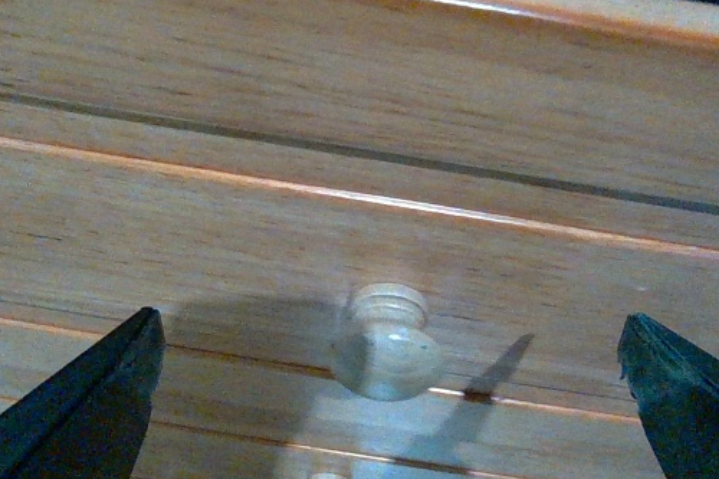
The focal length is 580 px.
[request] Along the approach axis only, how far from the fingertips to the knob near (386, 347)?
[reply] ~0.7 cm
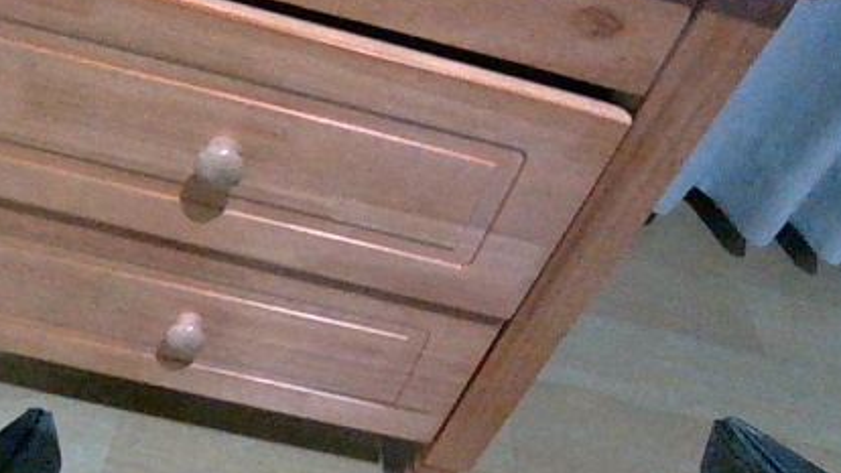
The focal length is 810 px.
[request] Along the approach axis only, how far from the fingertips to the drawer near (25, 82)?
[reply] ~29.9 cm
